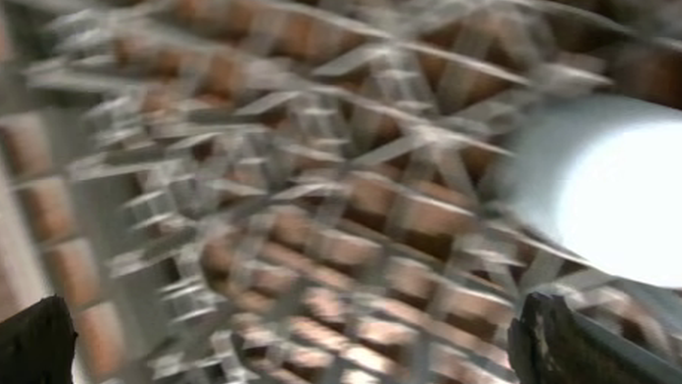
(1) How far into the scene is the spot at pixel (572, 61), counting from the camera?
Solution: The z-distance from the camera to the spot at pixel (572, 61) is 25.1 centimeters.
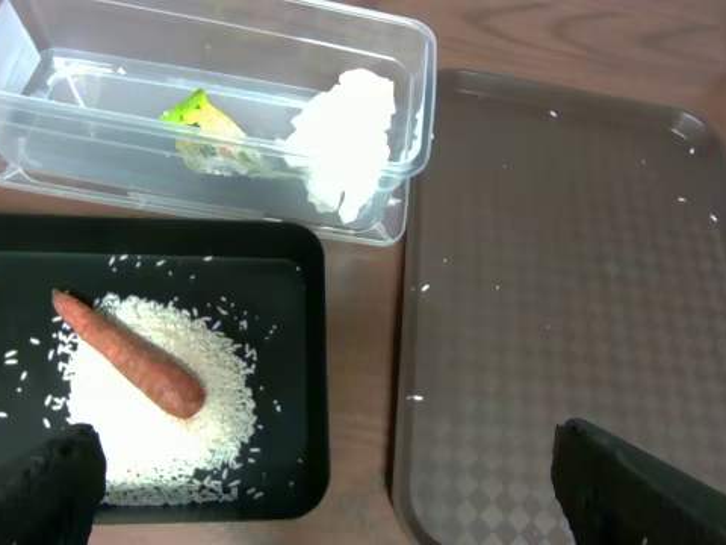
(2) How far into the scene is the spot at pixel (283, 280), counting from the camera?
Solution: The z-distance from the camera to the spot at pixel (283, 280) is 36.2 centimeters.
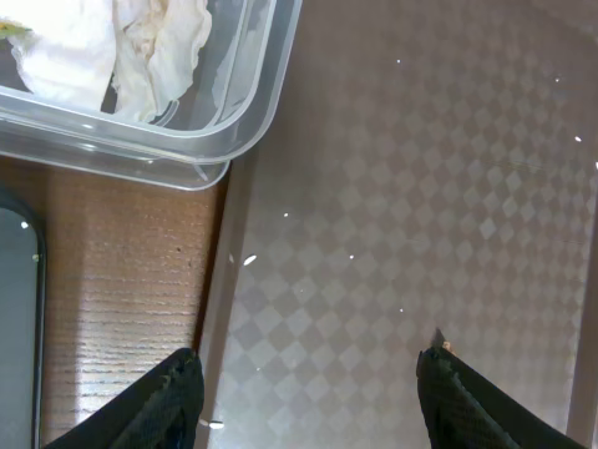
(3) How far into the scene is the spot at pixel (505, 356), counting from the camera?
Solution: The z-distance from the camera to the spot at pixel (505, 356) is 27.4 centimeters.
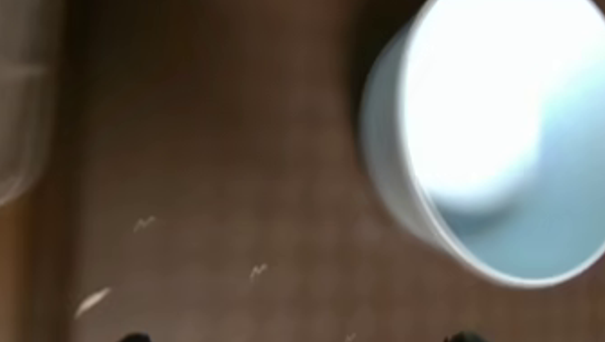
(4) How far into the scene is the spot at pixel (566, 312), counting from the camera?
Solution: The z-distance from the camera to the spot at pixel (566, 312) is 28.3 centimeters.
